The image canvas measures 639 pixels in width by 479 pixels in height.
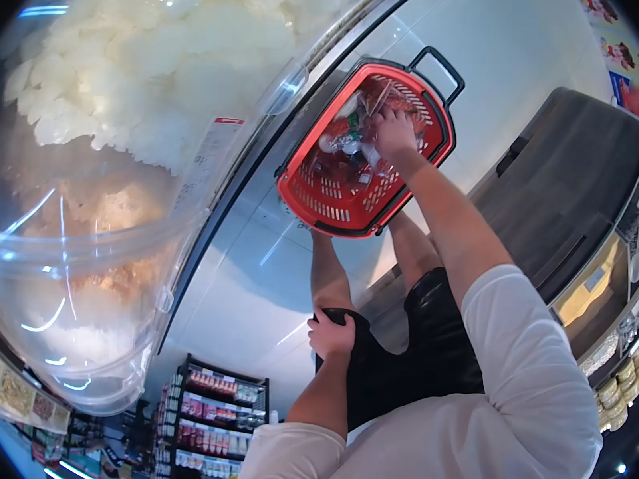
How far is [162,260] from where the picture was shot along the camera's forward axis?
0.34 metres

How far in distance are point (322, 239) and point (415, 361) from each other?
55.0cm

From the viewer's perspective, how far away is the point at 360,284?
1.30m

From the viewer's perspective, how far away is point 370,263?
1.25m

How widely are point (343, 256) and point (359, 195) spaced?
45.1cm

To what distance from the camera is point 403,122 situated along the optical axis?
0.46 meters

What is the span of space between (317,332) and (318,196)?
42.1 centimetres

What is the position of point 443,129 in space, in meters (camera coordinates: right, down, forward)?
(0.319, -0.284, 0.529)

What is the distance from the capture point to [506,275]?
20.0cm

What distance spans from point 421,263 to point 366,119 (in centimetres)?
41.4

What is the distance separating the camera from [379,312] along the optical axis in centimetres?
120.1

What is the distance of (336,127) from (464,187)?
2.428 ft

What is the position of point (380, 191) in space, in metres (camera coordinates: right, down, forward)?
(0.183, -0.145, 0.721)

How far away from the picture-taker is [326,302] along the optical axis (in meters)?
0.65

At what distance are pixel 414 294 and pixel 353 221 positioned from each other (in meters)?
0.28

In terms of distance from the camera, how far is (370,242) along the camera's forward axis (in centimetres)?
117.3

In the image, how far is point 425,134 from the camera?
2.000 ft

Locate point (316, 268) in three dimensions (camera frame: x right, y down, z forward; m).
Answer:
(-0.009, 0.098, 0.829)
